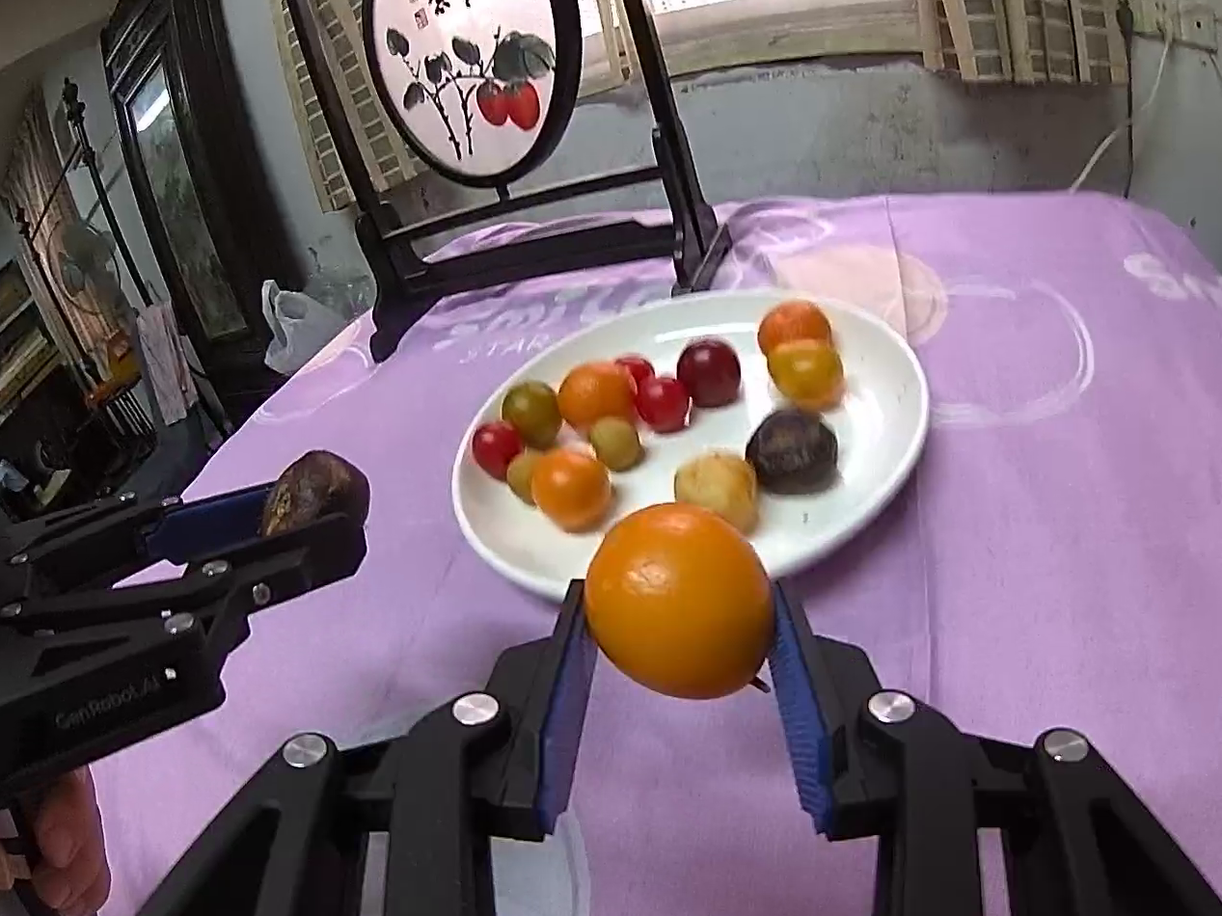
Input: Give your best guess for how wide the orange fruit seen at (680, 602) is.
Output: ~36 mm
Input: how far away is the small red tomato seen at (498, 441) from the camera in this shot
Output: ~313 mm
Input: Which is closest to the camera between the white plate and the purple cloth?
Output: The purple cloth
Input: At what distance from the camera does the orange fruit seen at (680, 602) appear?
Output: ~99 mm
